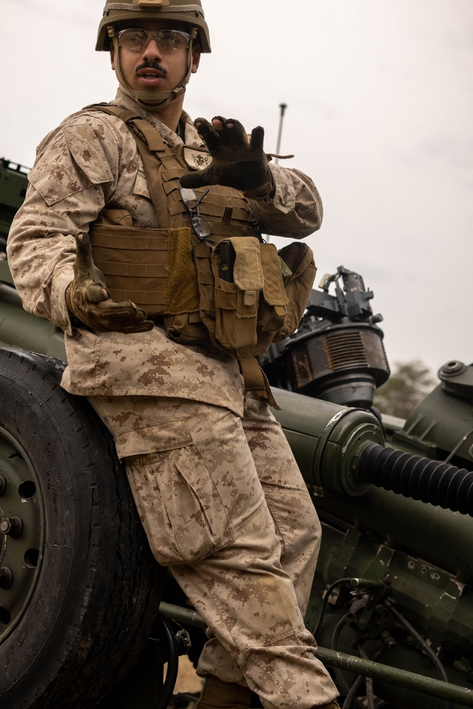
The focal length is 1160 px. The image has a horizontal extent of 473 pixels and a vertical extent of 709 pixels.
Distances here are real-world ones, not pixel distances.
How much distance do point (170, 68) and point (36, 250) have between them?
2.67 feet

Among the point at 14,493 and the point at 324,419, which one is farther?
the point at 324,419

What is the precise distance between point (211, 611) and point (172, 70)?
5.24 ft

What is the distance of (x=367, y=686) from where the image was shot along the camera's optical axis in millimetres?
3896

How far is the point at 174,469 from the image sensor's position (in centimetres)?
309

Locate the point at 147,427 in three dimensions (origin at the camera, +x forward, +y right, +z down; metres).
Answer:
(3.11, -0.24, 0.20)

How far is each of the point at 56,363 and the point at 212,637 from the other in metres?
0.94

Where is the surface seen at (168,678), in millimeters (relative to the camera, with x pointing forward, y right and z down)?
(3181, -185, 884)

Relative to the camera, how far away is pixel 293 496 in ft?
11.4

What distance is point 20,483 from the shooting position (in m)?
3.27

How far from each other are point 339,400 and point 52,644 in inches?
83.0

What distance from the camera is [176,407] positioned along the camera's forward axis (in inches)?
122

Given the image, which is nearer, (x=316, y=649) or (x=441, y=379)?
(x=316, y=649)

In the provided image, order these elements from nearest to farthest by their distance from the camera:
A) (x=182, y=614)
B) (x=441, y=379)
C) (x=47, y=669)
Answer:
(x=47, y=669) → (x=182, y=614) → (x=441, y=379)

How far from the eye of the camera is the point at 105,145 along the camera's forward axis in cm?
325

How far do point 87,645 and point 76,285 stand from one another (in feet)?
3.19

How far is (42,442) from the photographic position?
125 inches

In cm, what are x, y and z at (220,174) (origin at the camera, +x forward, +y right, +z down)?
(320, -4, -49)

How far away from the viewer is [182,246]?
10.2 ft

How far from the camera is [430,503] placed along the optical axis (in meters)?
3.67

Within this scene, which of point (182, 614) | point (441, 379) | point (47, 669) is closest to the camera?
point (47, 669)

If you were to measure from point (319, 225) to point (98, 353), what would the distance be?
90cm
